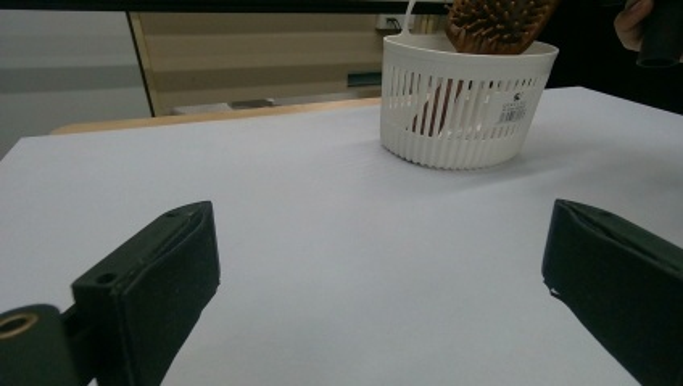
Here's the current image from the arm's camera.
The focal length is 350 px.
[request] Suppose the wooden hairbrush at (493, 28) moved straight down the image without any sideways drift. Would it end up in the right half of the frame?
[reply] Yes.
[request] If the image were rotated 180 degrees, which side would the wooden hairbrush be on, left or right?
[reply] Left.
